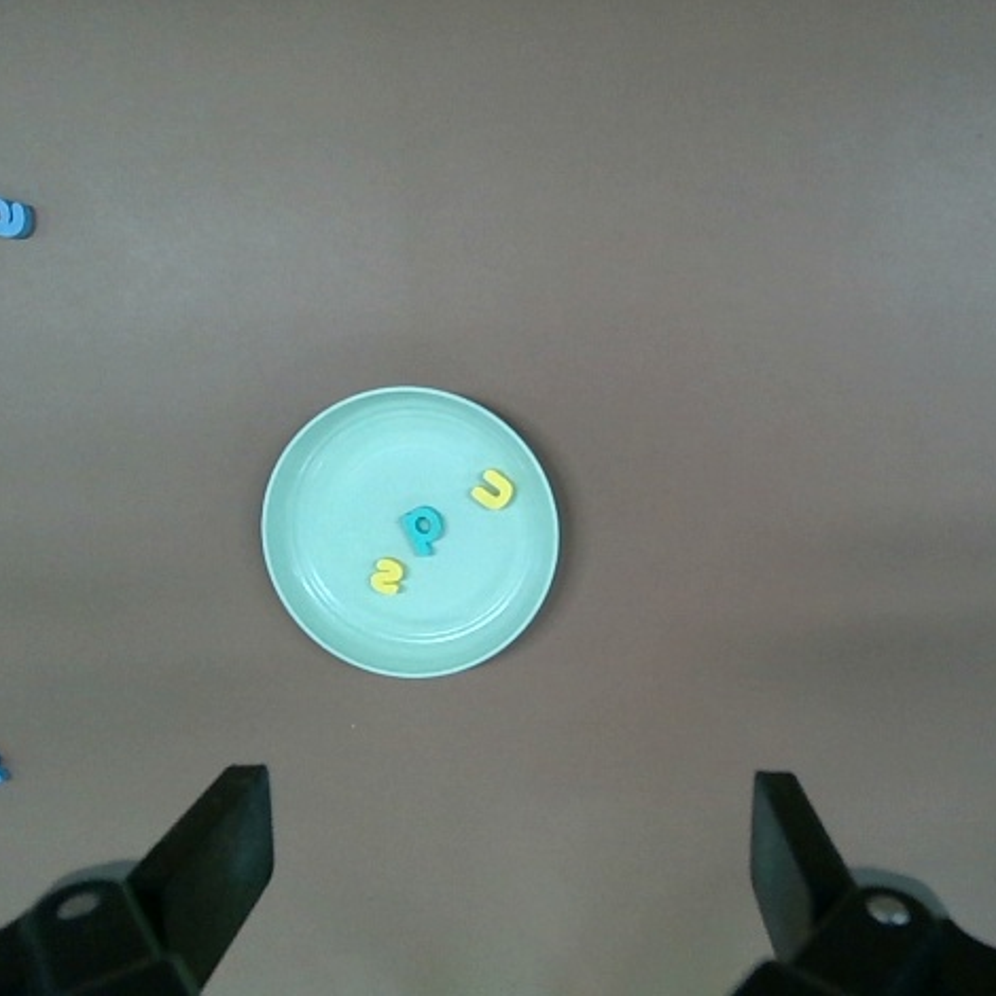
Is the tool tip left of the blue plate near <386, 456>?
Answer: no
Please tell me how far I should go up or down in the gripper's frame to center on the blue plate near <386, 456>. Measure in meters. Just the number. Use signs: + is up.
Answer: +0.037
camera to the blue plate near <386, 456> distance pls
Measure in meters. Just the number.
Answer: 0.555
